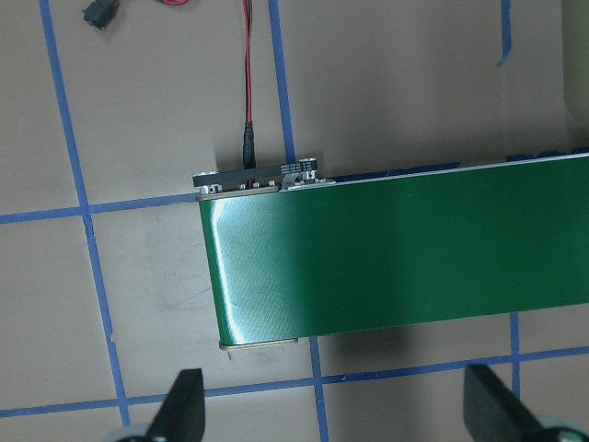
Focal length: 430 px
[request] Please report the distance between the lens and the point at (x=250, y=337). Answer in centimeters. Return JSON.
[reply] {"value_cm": 43.0}
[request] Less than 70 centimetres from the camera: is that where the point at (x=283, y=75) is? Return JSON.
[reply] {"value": true}
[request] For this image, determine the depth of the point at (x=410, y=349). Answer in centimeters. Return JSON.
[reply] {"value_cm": 51.1}
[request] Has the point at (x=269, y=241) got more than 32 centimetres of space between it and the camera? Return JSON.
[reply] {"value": true}
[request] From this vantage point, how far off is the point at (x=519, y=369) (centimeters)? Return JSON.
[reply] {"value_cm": 51.5}
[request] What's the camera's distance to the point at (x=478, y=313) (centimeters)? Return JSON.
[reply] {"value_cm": 42.8}
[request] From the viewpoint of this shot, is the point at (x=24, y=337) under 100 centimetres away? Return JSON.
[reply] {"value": true}
